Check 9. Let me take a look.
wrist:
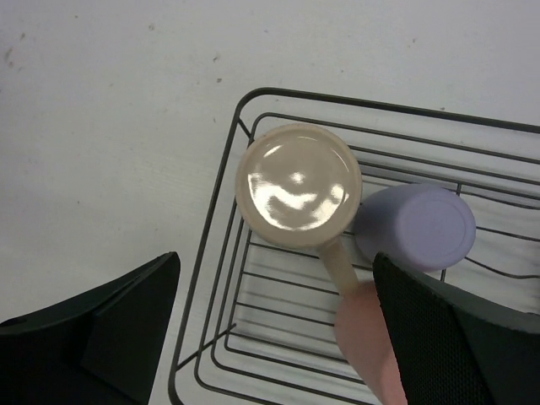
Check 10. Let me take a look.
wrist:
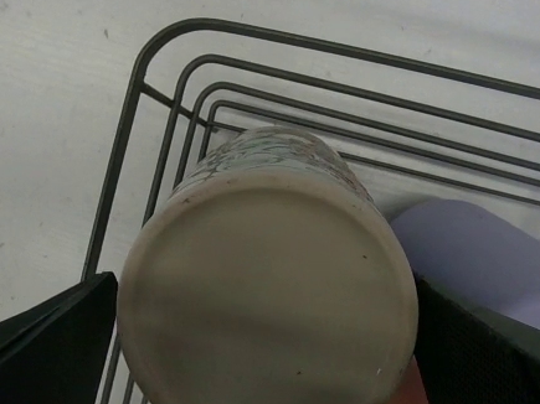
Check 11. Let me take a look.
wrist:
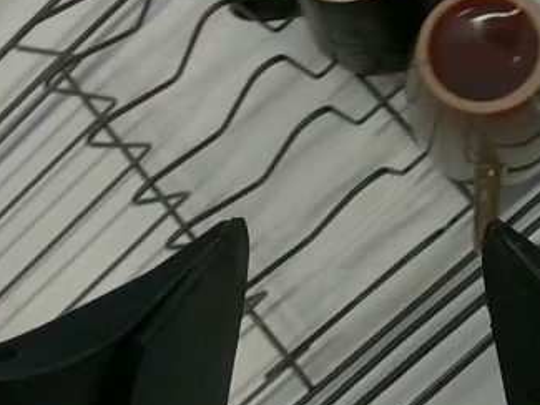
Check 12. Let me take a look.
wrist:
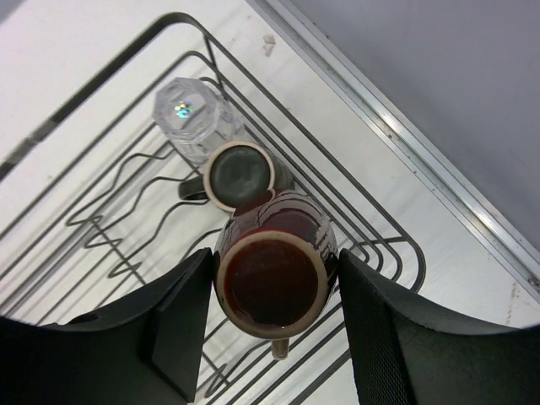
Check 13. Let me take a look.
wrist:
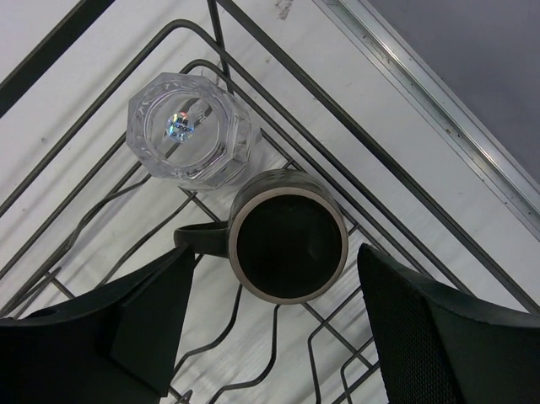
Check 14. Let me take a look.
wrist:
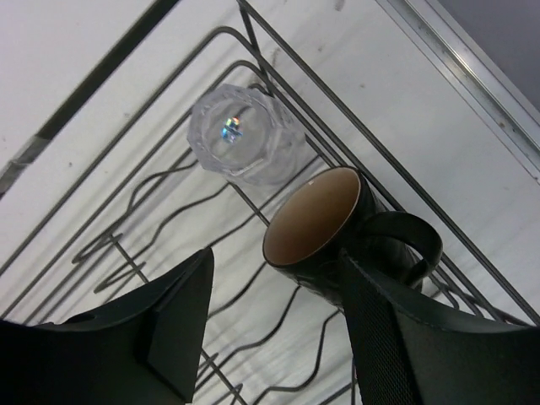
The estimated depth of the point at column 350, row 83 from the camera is 0.244 m.
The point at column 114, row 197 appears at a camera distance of 0.295 m.
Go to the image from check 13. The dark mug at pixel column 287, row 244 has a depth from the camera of 0.139 m.
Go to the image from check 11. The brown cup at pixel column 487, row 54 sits 0.191 m from the camera.
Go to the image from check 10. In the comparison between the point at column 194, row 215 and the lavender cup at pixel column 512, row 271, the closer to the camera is the point at column 194, row 215.
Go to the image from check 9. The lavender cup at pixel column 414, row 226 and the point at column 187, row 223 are 0.236 m apart.
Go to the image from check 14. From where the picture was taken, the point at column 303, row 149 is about 0.253 m away.
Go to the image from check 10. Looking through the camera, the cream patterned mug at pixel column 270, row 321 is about 0.120 m away.
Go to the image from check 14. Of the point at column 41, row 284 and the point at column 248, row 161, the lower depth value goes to the point at column 248, row 161.
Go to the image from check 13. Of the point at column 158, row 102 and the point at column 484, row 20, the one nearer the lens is the point at column 158, row 102.
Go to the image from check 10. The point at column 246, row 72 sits 0.267 m from the camera.
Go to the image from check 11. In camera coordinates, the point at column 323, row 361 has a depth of 0.313 m.
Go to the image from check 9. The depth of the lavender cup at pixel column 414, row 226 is 0.213 m.
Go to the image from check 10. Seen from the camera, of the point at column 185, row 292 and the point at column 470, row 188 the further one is the point at column 470, row 188.
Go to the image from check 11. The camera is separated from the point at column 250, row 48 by 0.331 m.
